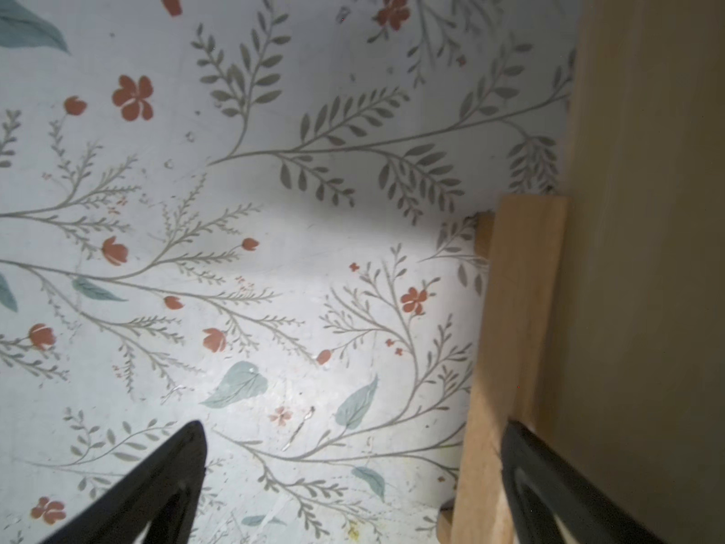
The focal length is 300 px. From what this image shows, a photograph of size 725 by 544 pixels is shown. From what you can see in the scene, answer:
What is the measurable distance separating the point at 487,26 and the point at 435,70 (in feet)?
0.083

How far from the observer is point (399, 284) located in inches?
5.69

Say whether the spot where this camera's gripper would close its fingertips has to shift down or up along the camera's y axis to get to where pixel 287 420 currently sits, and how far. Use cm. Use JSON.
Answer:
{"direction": "down", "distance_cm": 2.2}

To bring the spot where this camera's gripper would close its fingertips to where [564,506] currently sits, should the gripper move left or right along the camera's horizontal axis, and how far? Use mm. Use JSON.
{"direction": "right", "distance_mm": 51}

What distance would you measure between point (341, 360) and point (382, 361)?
0.067 feet

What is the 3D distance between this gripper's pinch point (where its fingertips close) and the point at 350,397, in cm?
6.2

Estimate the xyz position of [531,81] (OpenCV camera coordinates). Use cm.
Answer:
(7.0, -7.4, 12.7)

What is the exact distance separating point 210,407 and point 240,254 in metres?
0.076

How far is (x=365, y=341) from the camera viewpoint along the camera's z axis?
0.493ft

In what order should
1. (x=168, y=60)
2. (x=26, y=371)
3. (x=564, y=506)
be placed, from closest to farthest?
(x=564, y=506)
(x=168, y=60)
(x=26, y=371)

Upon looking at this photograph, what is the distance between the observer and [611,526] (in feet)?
0.216

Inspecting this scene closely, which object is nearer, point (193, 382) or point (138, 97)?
point (138, 97)

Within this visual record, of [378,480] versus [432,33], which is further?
[378,480]

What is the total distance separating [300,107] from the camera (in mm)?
124

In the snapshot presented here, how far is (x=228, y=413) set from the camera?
15.4 centimetres

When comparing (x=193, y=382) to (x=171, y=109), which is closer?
(x=171, y=109)

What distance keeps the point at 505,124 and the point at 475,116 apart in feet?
0.044

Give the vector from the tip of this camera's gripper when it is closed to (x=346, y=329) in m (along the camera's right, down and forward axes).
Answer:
(-0.007, -0.023, 0.052)

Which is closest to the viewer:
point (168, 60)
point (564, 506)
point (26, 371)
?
point (564, 506)

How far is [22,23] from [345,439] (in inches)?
8.40

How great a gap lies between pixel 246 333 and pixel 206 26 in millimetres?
120

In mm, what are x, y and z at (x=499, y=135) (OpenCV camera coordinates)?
(59, -55, 132)

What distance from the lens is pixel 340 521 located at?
0.174 metres

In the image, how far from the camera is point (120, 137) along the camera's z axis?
122 millimetres

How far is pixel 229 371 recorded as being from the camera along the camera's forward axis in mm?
149

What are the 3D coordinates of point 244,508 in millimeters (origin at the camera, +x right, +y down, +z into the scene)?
(-65, 121, 168)

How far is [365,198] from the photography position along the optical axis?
0.134 m
